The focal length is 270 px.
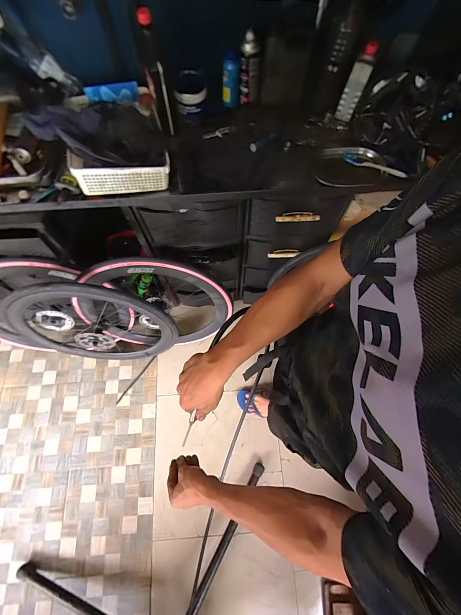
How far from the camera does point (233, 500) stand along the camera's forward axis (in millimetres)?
454

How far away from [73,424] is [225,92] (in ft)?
5.054

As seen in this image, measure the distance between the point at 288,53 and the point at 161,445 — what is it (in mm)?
1574

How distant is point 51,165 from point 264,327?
92.5 cm

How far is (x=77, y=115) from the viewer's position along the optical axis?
27.69 inches

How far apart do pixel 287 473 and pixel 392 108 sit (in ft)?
4.620

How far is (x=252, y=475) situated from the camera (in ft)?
3.976

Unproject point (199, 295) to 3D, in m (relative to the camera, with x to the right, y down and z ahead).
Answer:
(-0.161, -0.060, 1.381)

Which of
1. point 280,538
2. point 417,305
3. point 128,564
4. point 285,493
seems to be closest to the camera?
point 417,305

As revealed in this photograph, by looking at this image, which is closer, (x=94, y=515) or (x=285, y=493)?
(x=285, y=493)

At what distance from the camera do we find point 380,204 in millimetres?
856

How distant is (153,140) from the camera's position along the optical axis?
28.06 inches

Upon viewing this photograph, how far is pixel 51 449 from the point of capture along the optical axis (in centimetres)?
128.0

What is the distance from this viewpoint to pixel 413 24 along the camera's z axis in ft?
2.343

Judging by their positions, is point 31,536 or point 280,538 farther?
point 31,536

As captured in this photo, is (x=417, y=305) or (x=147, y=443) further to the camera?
(x=147, y=443)

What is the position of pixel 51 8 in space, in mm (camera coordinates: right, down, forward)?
(-476, -793, 709)

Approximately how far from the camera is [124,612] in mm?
1039

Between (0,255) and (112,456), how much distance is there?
0.980 meters

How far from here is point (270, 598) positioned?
1.098 m

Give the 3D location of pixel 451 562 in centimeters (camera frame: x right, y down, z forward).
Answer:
(14.1, 16.3, 17.0)

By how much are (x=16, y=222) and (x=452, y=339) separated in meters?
1.097

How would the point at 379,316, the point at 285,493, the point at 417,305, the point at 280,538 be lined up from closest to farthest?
1. the point at 417,305
2. the point at 379,316
3. the point at 280,538
4. the point at 285,493
